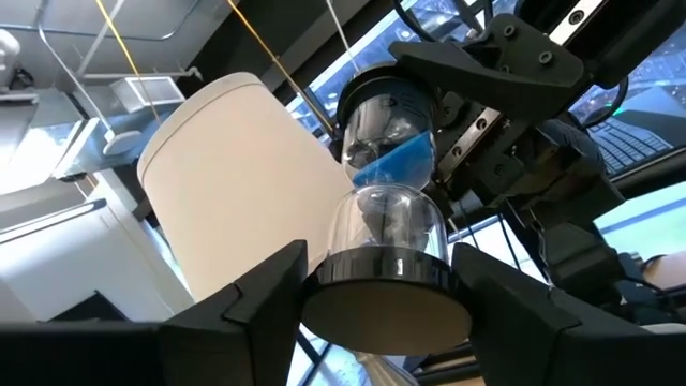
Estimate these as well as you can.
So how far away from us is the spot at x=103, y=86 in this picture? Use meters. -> 2.91
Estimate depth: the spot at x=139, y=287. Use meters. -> 3.94
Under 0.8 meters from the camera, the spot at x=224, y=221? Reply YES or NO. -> YES
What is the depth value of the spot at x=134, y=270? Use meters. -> 3.94
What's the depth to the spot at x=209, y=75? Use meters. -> 3.48
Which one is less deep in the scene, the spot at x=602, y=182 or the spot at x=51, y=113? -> spot at x=602, y=182
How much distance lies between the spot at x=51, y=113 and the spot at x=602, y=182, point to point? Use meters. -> 3.36
